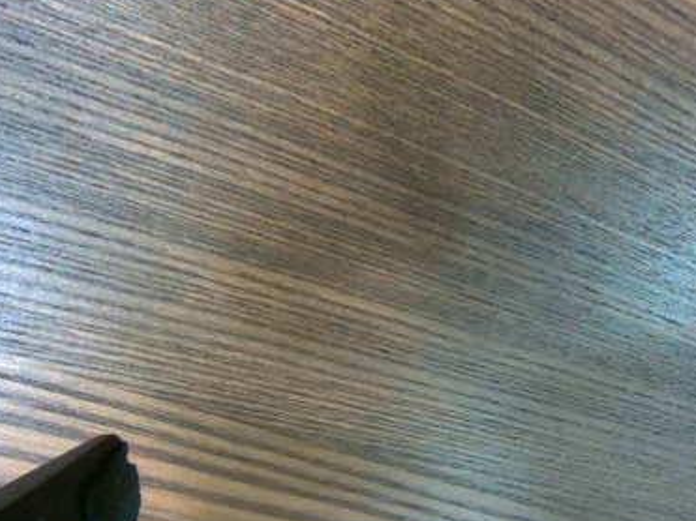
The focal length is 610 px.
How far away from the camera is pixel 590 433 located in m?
0.150

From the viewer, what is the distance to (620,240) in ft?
0.424

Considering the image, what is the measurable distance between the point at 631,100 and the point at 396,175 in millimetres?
51

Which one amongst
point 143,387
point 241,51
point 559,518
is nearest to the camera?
point 241,51

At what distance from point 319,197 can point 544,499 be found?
102 mm

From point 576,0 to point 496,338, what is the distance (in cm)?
7.3

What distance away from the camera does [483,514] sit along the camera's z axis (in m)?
0.157

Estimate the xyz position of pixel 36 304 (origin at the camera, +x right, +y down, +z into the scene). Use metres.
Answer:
(-0.059, 0.008, 0.126)

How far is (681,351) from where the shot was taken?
0.142 metres

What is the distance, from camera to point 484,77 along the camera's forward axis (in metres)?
0.114

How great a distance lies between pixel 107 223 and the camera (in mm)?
121

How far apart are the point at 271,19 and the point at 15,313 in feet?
0.243

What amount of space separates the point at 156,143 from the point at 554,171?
0.253ft

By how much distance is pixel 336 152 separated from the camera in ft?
0.387

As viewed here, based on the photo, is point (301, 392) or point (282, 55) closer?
point (282, 55)

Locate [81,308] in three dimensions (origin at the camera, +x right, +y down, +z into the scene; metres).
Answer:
(-0.051, 0.009, 0.127)

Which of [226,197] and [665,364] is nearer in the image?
[226,197]

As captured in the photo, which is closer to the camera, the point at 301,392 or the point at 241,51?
the point at 241,51

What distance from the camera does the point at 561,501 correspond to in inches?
6.22

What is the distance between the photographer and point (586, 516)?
0.161 metres

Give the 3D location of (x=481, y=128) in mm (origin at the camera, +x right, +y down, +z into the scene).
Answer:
(26, -26, 118)

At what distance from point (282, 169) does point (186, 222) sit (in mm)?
21

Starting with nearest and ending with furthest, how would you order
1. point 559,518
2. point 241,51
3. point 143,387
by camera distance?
point 241,51 → point 143,387 → point 559,518
